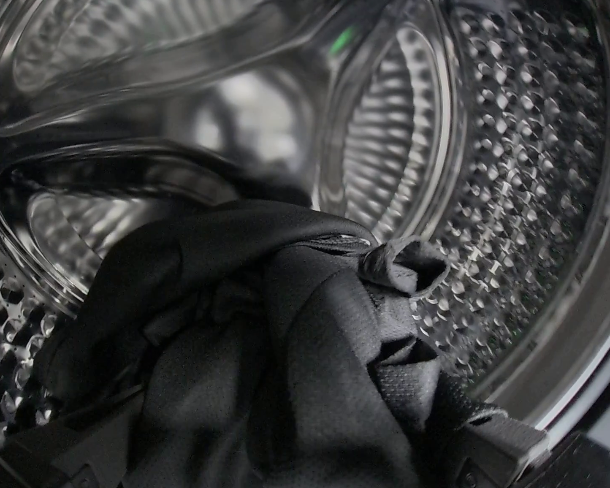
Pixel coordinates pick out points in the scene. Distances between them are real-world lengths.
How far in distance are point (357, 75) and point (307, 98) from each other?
0.060 meters

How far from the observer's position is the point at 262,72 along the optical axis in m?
0.125

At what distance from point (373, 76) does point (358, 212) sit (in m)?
0.141

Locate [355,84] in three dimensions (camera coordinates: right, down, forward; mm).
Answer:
(48, -141, 173)

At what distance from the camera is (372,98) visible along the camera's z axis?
0.198 meters

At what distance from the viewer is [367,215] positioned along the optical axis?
254mm

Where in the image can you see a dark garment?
(306, 382)

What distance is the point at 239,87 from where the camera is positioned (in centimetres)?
12.6

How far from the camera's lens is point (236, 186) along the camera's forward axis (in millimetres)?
159

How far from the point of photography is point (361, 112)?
199 mm

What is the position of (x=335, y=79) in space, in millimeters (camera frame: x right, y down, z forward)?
(28, -131, 155)

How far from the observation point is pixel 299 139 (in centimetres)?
16.5

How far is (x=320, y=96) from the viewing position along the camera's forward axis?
0.518 feet

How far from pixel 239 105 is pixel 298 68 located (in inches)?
1.96
